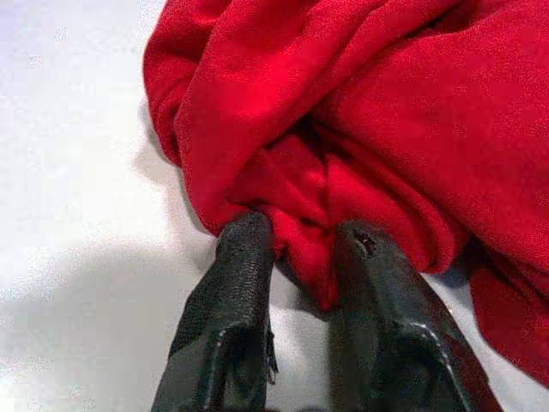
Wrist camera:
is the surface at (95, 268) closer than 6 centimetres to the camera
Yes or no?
no
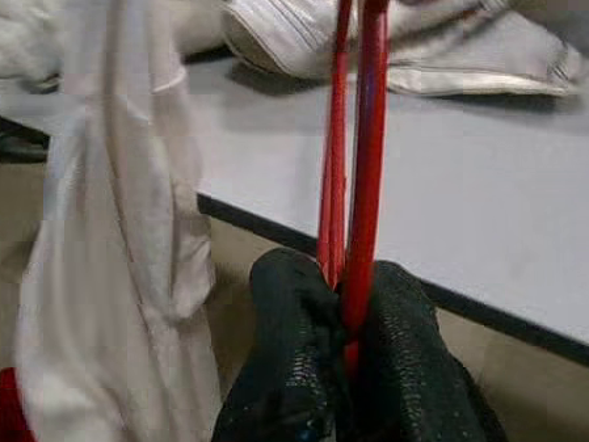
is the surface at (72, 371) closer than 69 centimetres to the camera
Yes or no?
yes
